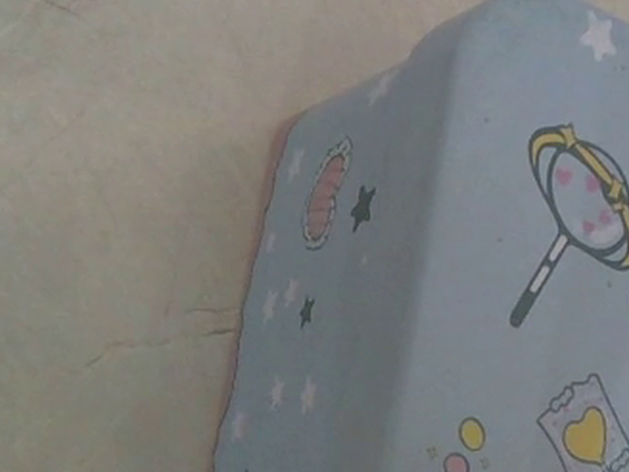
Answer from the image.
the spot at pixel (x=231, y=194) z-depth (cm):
15.4
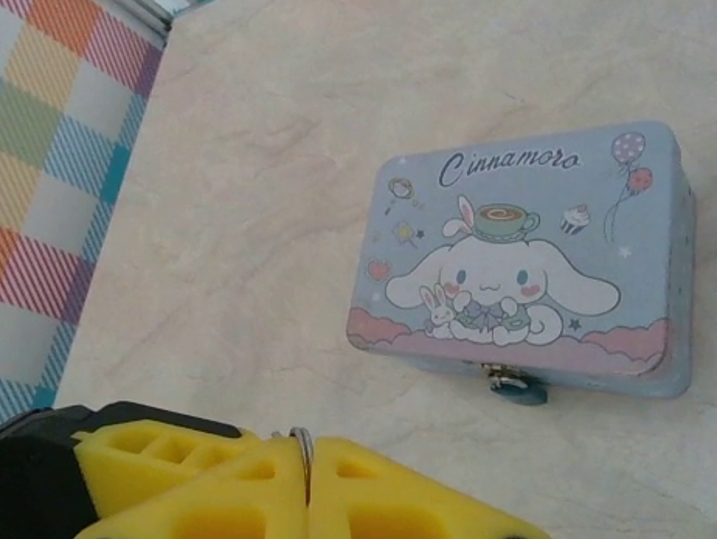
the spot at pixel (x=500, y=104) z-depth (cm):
46.5
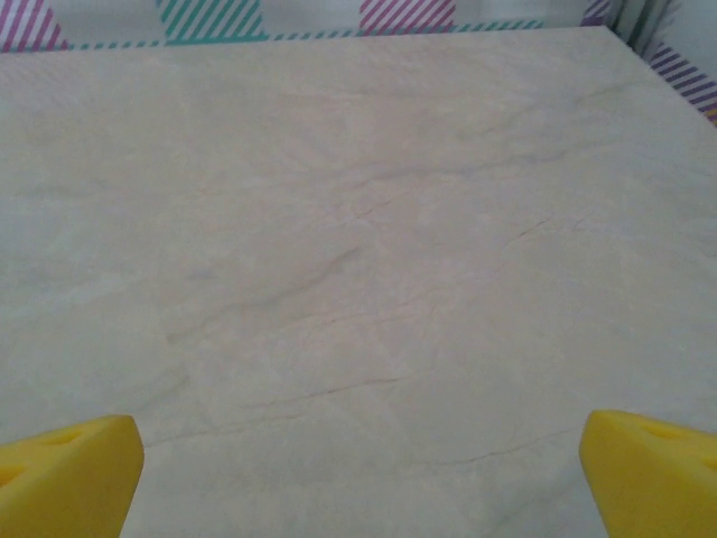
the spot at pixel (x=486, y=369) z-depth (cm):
17.4
